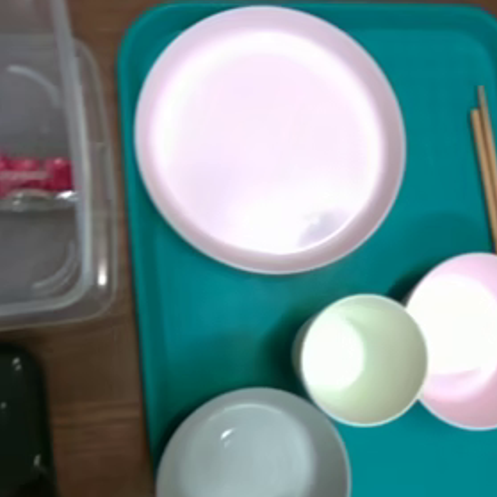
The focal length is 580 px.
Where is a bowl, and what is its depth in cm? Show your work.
Location: (252, 480)
Opposite edges: (157, 486), (350, 486)
Size in the image = 350 - 157 = 193 px
Physical size ≈ 12.0 cm
Distance from the camera = focal length * physical size / size in the image = 580 * 12.0 / 193 = 36.1 cm
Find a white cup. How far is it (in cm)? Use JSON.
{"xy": [358, 344], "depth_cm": 40.9}
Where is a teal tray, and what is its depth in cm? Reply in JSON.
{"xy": [455, 487], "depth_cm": 43.6}
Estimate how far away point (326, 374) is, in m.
0.402
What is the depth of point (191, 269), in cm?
39.9
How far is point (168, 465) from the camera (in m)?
0.356
